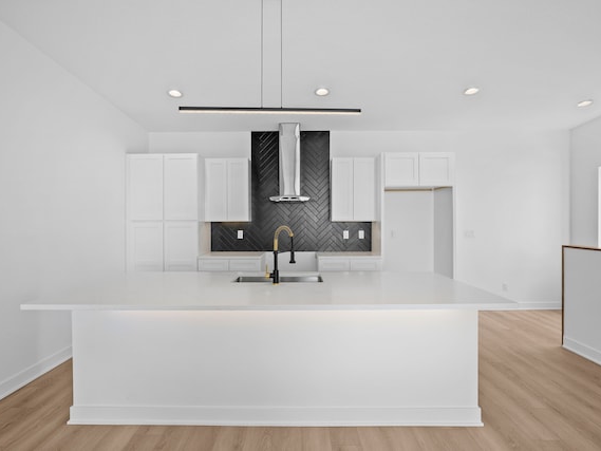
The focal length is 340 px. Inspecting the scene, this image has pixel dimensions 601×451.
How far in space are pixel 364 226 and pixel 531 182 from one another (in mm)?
2640

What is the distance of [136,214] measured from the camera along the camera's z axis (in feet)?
15.0

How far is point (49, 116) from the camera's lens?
3.18 metres

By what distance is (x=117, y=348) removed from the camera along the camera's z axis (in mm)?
2295

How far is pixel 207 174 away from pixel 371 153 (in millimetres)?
2450

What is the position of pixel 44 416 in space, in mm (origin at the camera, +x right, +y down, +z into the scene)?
(-1768, 1323, 2391)

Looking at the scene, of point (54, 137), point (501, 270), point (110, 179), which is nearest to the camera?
point (54, 137)

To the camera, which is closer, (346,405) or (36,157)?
(346,405)

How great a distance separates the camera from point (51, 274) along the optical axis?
3.19m

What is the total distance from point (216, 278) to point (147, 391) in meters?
0.92

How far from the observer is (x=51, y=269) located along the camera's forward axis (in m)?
3.19

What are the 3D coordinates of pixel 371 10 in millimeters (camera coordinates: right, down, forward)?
(506, -1536, 2421)

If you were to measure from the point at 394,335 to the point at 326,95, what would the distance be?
271cm

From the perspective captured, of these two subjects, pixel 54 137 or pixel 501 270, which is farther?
pixel 501 270

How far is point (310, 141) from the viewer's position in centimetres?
517

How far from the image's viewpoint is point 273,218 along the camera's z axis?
17.1 ft

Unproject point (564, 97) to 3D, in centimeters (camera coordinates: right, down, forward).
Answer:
(307, -149, 391)

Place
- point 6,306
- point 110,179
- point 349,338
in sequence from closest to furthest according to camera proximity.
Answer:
point 349,338 < point 6,306 < point 110,179

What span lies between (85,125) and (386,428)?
4.03 metres

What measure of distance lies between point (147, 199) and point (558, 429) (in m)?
4.73

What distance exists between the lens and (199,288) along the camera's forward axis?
95.2 inches

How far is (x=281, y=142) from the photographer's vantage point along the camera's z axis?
451 centimetres
